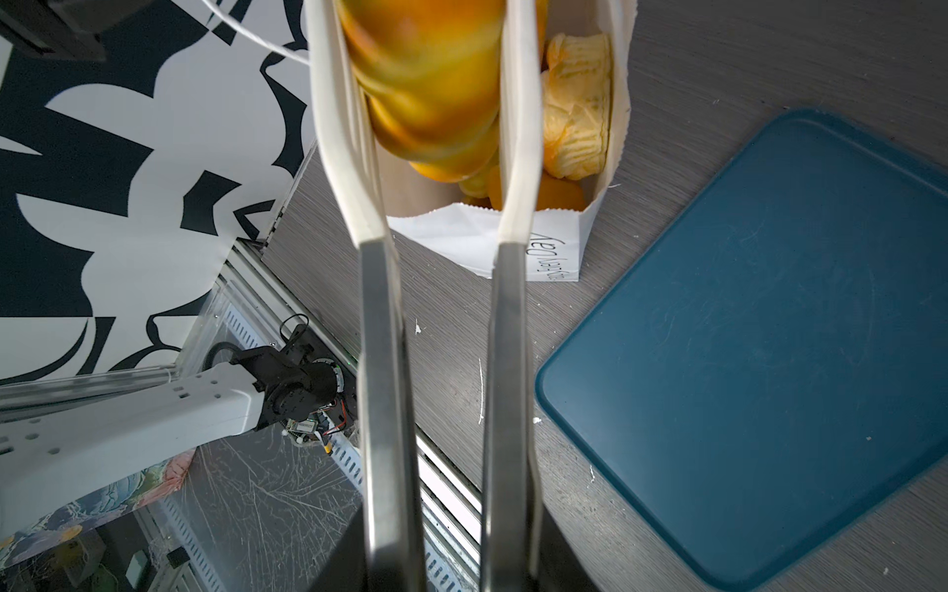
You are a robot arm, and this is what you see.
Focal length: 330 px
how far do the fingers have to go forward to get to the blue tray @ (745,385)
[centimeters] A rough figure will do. Approximately 19 cm.
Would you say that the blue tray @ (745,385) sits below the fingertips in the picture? No.
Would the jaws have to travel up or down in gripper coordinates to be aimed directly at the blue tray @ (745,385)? It's down.
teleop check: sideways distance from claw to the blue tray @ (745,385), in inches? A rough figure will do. Looks like 11 in right.
